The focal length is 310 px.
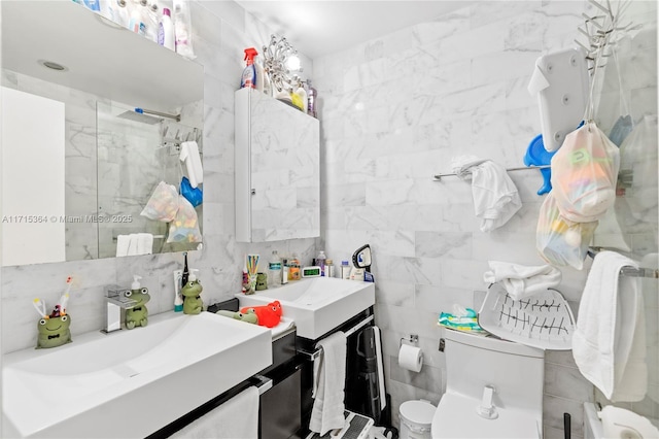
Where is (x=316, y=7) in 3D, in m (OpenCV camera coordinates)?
(-0.07, -1.19, 1.76)

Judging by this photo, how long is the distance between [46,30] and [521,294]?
2.07 metres

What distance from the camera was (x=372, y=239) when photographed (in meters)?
2.07

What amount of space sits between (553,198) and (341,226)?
1.28 meters

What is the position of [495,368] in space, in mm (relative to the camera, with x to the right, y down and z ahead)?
(775, 693, 1462)

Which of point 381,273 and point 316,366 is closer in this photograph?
point 316,366

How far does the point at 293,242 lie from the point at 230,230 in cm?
53

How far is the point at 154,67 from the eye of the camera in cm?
132

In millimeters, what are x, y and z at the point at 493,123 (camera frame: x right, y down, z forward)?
(877, -514, 1676)

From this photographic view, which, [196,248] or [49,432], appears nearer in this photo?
[49,432]

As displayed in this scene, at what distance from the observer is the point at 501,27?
5.43ft

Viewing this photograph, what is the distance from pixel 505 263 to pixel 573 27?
1165 mm

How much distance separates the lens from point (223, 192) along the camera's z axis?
5.39 feet

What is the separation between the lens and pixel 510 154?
163 cm

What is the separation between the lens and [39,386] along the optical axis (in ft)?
2.85

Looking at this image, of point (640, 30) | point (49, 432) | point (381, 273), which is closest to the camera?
point (49, 432)

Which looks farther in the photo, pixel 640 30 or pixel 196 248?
pixel 196 248

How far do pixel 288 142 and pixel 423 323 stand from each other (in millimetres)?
1369

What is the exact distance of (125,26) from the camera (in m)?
1.23

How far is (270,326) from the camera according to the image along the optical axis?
139cm

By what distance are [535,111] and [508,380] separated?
1300 mm

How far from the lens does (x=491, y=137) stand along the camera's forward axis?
168 centimetres

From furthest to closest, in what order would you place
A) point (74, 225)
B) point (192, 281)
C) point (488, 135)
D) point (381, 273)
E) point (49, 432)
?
point (381, 273) > point (488, 135) > point (192, 281) > point (74, 225) > point (49, 432)
